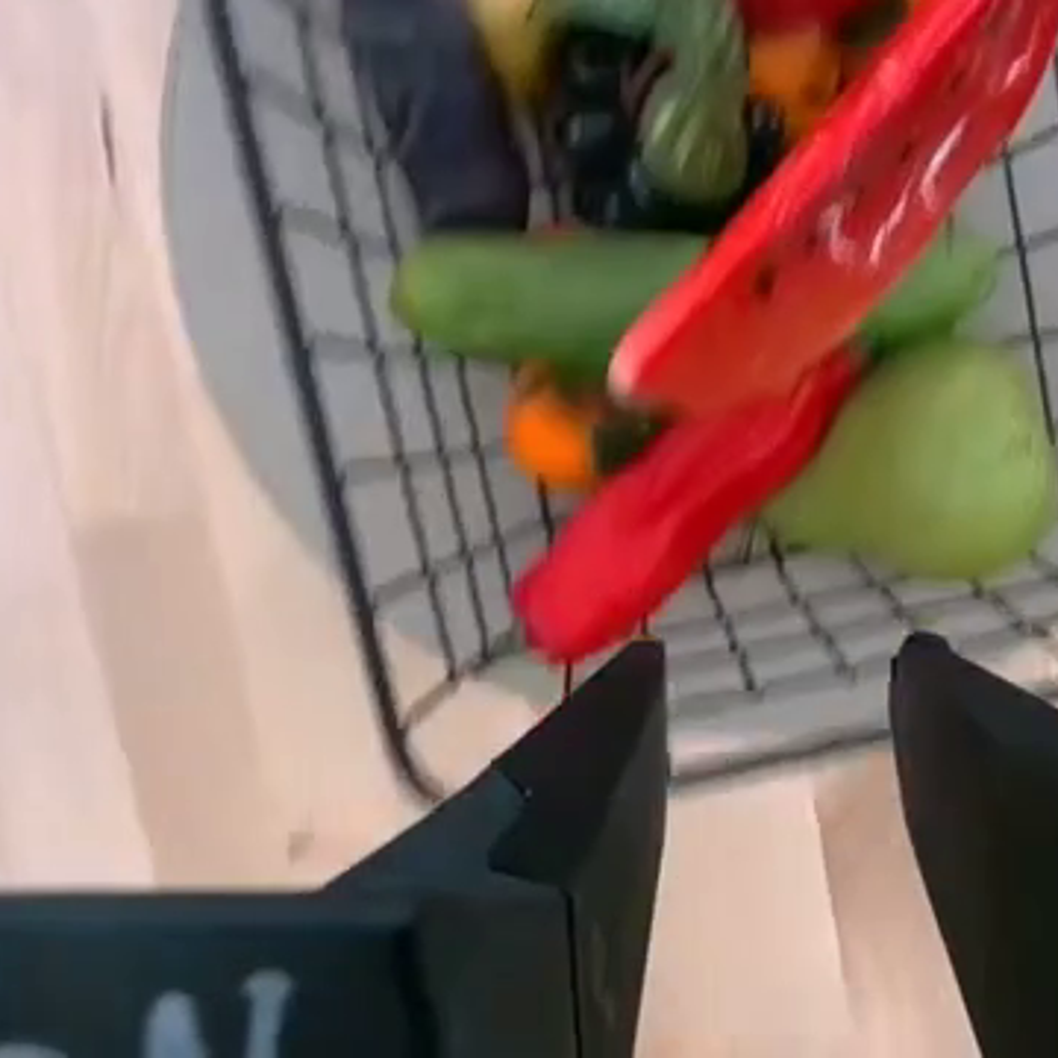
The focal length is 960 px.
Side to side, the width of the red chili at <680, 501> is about 3.3 cm.
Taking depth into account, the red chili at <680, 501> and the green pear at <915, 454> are 6.7 cm apart.
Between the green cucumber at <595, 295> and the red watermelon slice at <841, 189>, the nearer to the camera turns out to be the red watermelon slice.
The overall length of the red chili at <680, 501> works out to 11.9 cm.
